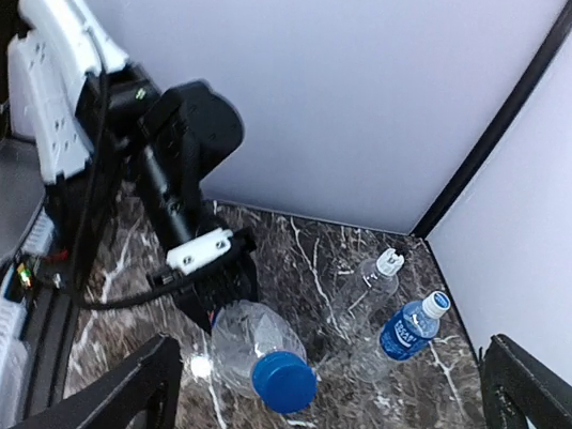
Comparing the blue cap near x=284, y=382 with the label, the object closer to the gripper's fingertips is the blue cap.
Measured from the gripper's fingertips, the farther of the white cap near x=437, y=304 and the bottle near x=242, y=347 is the white cap.
